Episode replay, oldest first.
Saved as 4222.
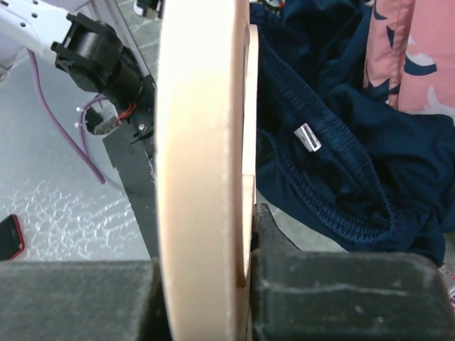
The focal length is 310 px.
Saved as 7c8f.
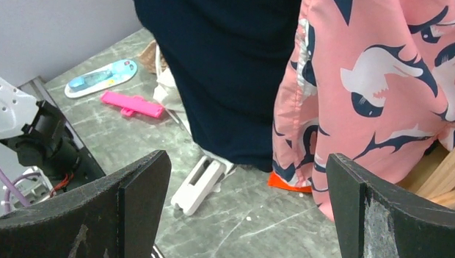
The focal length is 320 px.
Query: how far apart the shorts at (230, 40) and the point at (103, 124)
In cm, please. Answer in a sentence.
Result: Measured point to point, the shorts at (230, 40) and the point at (103, 124) are 42.9cm apart.
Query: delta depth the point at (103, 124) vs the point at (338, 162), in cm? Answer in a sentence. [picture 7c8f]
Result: The depth gap between the point at (338, 162) and the farther point at (103, 124) is 56.9cm.
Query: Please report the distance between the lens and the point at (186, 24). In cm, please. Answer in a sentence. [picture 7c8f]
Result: The distance between the camera and the point at (186, 24) comes out to 35.0cm.
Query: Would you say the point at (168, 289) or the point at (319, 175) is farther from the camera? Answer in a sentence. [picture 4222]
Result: As for the point at (168, 289) and the point at (319, 175), the farther away is the point at (319, 175).
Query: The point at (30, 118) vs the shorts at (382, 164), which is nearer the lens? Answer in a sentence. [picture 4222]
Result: The nearer to the camera, of the point at (30, 118) and the shorts at (382, 164), is the shorts at (382, 164).
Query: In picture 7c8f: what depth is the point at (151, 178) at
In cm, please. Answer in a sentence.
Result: The range from the camera to the point at (151, 178) is 12.9cm.
